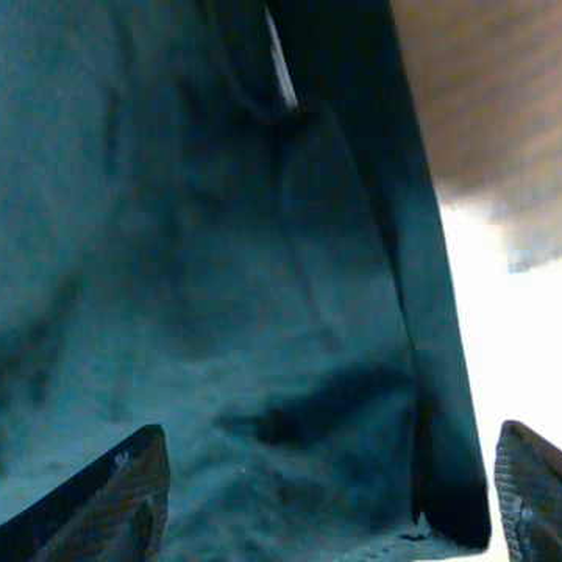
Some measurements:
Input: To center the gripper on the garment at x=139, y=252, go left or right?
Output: It's left for the garment at x=139, y=252.
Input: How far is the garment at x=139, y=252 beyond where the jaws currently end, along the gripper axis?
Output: About 2.2 inches.
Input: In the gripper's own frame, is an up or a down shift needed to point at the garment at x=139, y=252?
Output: Move the gripper up.
